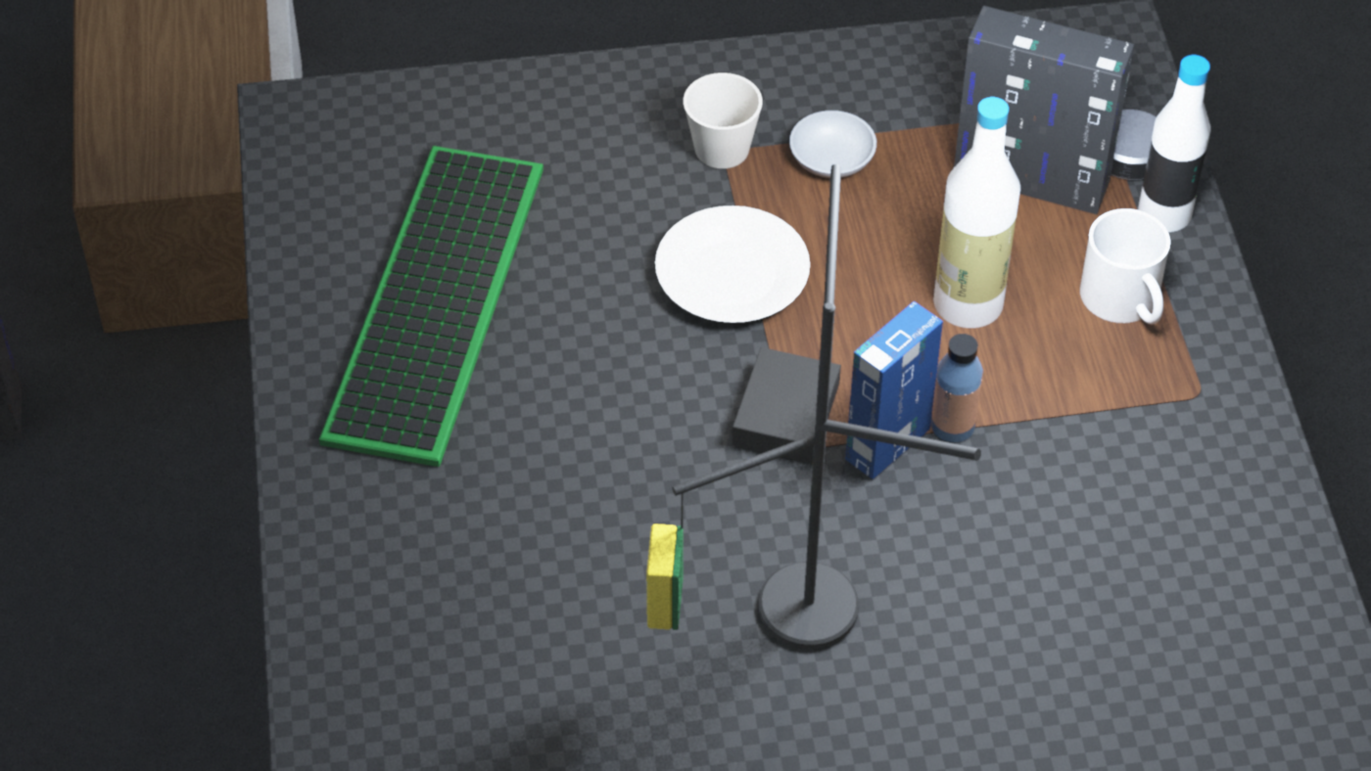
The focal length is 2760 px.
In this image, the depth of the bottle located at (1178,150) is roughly 2.99m.
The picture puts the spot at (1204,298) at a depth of 3.03m.
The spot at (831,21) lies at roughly 4.58m from the camera.
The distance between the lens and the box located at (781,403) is 2.89m.
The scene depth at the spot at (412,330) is 2.97m.
